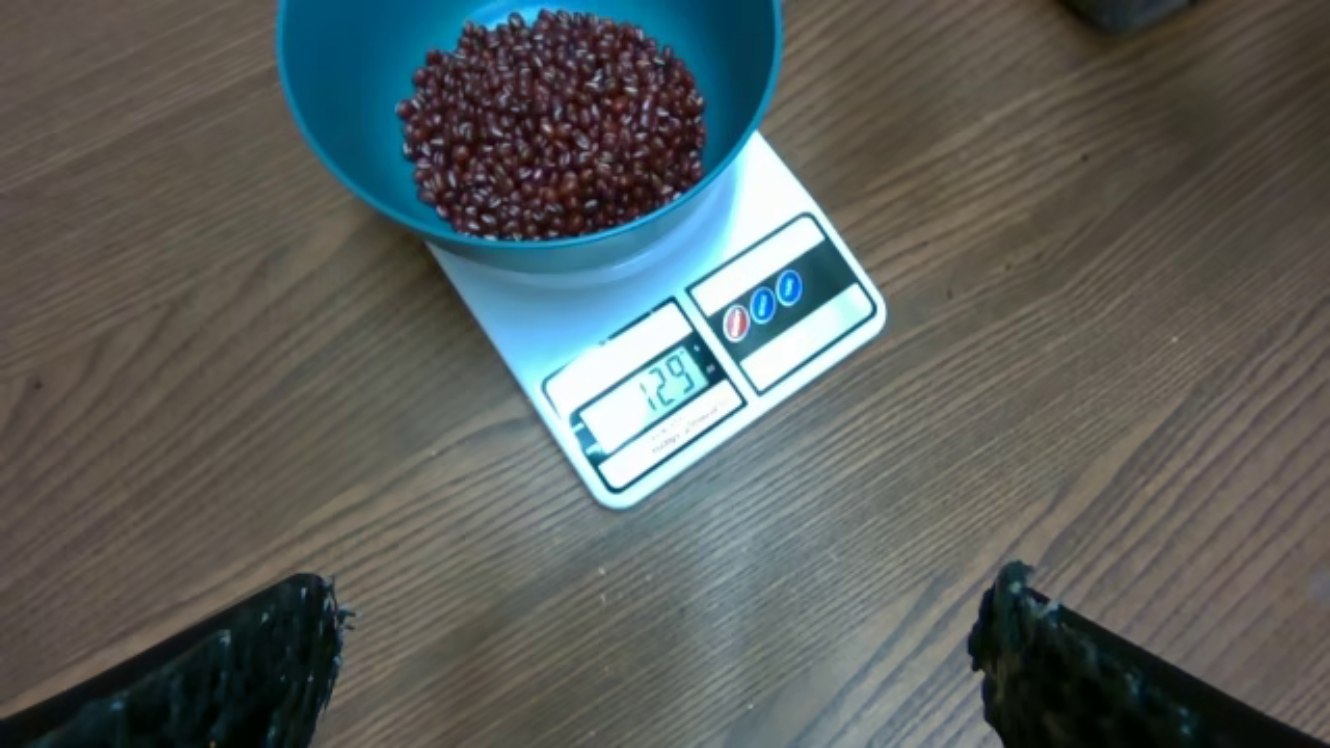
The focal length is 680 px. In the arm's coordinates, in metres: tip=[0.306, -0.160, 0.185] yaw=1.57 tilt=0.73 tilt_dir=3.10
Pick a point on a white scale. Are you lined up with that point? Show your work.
White scale: pixel (657, 345)
Where the gripper would land, going straight down: (645, 581)
Error right in the picture ≈ 0.003 m
Error up in the picture ≈ 0.096 m
Picture right, in the arm's axes = (cos(yaw), sin(yaw)) = (cos(1.57), sin(1.57)) = (0.001, 1.000)
Picture up, in the arm's axes = (-sin(yaw), cos(yaw)) = (-1.000, 0.001)
Move = error right * picture right + error up * picture up = 0.003 * (0.001, 1.000) + 0.096 * (-1.000, 0.001) = (-0.096, 0.003) m
New position = tip + move = (0.306, -0.160) + (-0.096, 0.003) = (0.210, -0.157) m
Length of the move = sqrt((-0.096)^2 + 0.003^2) = 0.096 m
Lined up (within 0.02 m)? 0.096 >= 0.02, so no
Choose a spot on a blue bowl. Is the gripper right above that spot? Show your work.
Blue bowl: pixel (354, 42)
Where the gripper would land, going straight down: (645, 581)
Error right in the picture ≈ -0.113 m
Error up in the picture ≈ 0.192 m
Picture right, in the arm's axes = (cos(yaw), sin(yaw)) = (cos(1.57), sin(1.57)) = (0.001, 1.000)
Picture up, in the arm's axes = (-sin(yaw), cos(yaw)) = (-1.000, 0.001)
Move = error right * picture right + error up * picture up = -0.113 * (0.001, 1.000) + 0.192 * (-1.000, 0.001) = (-0.192, -0.113) m
New position = tip + move = (0.306, -0.160) + (-0.192, -0.113) = (0.114, -0.273) m
Length of the move = sqrt((-0.192)^2 + (-0.113)^2) = 0.223 m
Lined up (within 0.02 m)? 0.223 >= 0.02, so no
